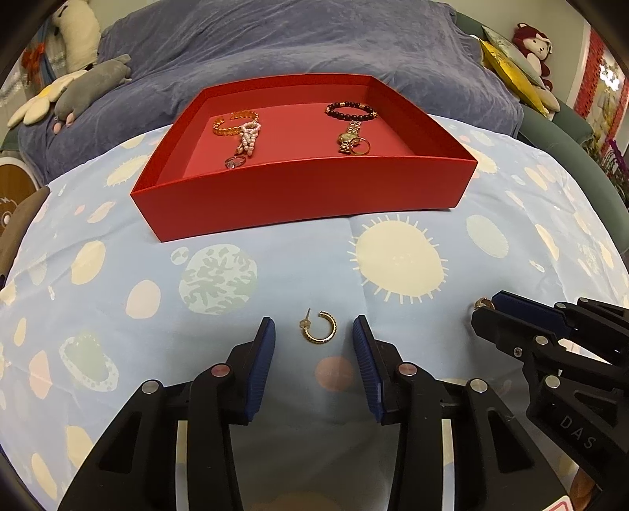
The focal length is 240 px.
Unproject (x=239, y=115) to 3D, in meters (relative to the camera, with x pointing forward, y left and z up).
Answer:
(0.269, 0.102, 0.197)

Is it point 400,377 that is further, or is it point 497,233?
point 497,233

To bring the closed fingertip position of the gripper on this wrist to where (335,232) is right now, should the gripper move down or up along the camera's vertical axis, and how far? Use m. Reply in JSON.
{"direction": "up", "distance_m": 0.056}

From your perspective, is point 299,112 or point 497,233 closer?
point 497,233

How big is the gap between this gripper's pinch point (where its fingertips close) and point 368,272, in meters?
0.05

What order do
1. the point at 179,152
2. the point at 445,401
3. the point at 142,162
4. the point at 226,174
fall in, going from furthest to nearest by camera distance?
1. the point at 142,162
2. the point at 179,152
3. the point at 226,174
4. the point at 445,401

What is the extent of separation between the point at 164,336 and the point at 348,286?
0.373 feet

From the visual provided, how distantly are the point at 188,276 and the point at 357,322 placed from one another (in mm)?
106

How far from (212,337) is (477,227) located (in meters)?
0.22

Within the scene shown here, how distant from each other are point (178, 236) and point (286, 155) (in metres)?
0.12

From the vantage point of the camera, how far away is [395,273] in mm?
147

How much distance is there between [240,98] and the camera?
0.27 metres

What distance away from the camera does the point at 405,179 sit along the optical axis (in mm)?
147

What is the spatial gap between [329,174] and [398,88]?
0.74 metres

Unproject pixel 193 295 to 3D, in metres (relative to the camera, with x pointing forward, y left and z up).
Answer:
(0.133, 0.074, -0.018)

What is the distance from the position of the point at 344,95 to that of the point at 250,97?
0.13 m

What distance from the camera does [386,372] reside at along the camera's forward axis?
7.8 cm

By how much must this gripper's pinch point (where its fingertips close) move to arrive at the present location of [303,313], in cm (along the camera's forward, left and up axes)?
(0.1, 0.7, 0.8)

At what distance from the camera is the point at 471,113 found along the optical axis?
65.4cm

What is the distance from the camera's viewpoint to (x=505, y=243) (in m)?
0.17

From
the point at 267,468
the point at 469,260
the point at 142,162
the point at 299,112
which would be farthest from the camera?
the point at 299,112

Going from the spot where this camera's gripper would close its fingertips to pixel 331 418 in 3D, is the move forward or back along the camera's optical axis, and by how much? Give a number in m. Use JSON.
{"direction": "back", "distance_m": 0.030}

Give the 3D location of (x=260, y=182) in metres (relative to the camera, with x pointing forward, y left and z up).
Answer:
(0.132, 0.032, 0.047)

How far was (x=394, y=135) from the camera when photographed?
245 millimetres

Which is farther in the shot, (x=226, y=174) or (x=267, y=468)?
(x=226, y=174)

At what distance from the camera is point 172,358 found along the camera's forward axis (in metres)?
0.11

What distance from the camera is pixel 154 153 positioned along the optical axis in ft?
0.46
